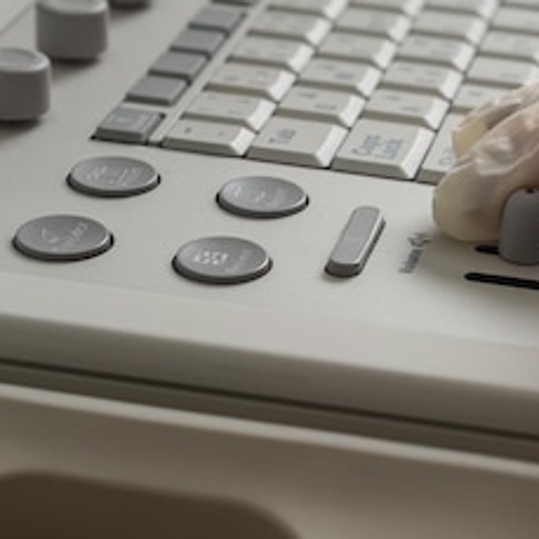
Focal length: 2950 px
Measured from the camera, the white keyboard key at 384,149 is 57.1 cm away.
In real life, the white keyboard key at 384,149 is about 1.8 cm long.
